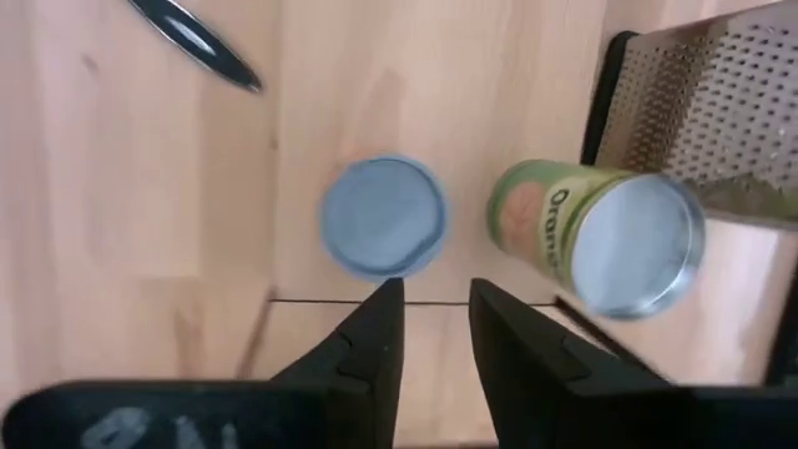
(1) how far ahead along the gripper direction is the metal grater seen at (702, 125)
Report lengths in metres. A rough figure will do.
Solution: 0.14 metres
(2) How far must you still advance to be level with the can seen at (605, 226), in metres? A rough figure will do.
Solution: 0.07 metres
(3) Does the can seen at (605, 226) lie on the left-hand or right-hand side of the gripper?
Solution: right
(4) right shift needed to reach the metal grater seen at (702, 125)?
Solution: yes
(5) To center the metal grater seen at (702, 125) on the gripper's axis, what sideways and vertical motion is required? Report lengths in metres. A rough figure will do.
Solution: 0.17 metres right, 0.03 metres up
